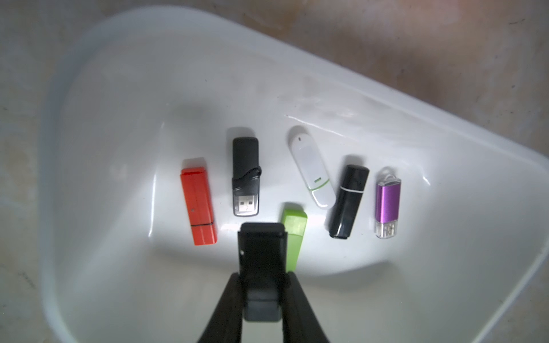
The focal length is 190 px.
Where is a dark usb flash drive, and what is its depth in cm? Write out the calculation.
Location: (246, 169)
Endpoints: (246, 216), (247, 137)
Size in pixels = √((247 − 246)² + (216 − 137)²) = 79 px
True size ≈ 5.5 cm
Depth = focal length × true size ÷ size in pixels = 190 × 5.5 ÷ 79 = 13.2 cm
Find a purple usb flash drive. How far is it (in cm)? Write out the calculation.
Location: (387, 192)
Endpoints: (384, 238), (389, 174)
Size in pixels = √((389 − 384)² + (238 − 174)²) = 64 px
True size ≈ 5.2 cm
Depth = focal length × true size ÷ size in pixels = 190 × 5.2 ÷ 64 = 15.4 cm
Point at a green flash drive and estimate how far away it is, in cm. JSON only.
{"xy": [294, 218], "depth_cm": 14.5}
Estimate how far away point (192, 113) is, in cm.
12.3
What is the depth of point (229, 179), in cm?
13.9
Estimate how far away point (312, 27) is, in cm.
11.9
